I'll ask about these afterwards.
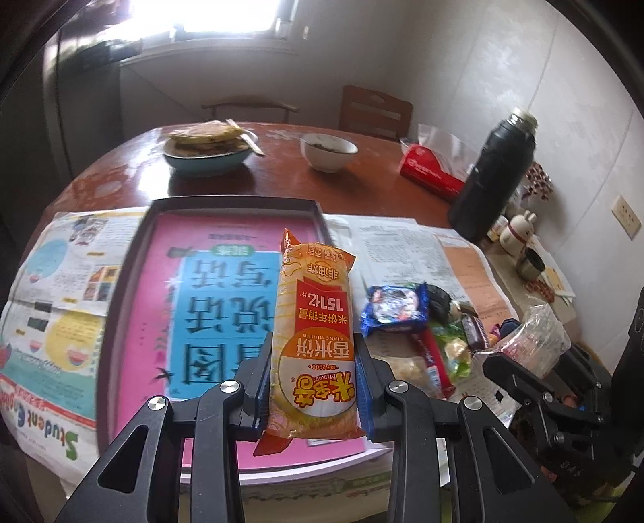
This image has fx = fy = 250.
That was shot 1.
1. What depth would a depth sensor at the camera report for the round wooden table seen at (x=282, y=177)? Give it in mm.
432mm from the camera.
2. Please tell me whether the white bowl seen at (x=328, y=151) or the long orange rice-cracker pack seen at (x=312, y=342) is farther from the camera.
The white bowl is deeper.
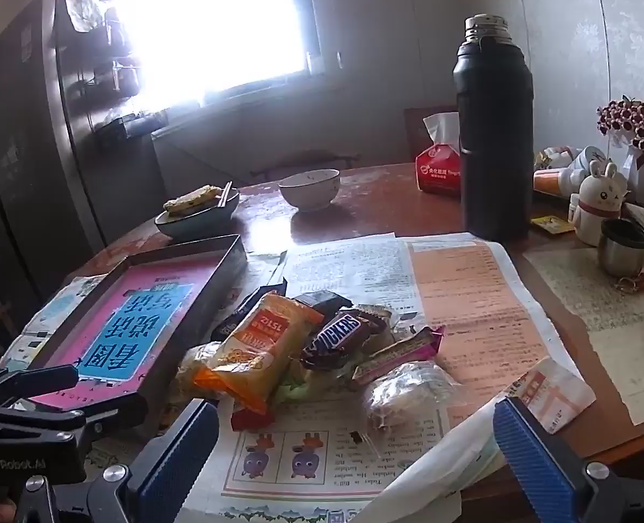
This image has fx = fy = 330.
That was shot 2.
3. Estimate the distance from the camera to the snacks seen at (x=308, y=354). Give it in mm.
It's 207mm away.
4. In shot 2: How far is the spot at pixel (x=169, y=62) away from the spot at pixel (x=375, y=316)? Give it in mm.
1713mm or so.
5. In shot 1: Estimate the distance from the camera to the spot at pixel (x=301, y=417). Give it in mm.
Roughly 81mm.
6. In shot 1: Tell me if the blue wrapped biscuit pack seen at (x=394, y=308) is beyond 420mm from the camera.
Nope.
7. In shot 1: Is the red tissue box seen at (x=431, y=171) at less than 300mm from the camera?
Nope.
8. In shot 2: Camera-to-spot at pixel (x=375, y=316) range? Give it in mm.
Somewhere near 253mm.
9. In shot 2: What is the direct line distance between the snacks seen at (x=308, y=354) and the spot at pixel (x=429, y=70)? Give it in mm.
Best guess: 1486mm.
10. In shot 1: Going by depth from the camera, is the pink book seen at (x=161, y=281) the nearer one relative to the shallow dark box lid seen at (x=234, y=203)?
Yep.
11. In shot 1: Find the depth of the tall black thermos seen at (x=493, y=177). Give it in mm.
About 344mm.
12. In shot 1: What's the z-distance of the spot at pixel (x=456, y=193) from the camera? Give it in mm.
It's roughly 506mm from the lens.
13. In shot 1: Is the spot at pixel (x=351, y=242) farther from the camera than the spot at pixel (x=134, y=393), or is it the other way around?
The farther one is the spot at pixel (x=351, y=242).
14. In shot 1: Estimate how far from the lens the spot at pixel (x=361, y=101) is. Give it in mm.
1008mm or so.
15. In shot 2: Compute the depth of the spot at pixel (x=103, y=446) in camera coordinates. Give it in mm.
Looks like 209mm.
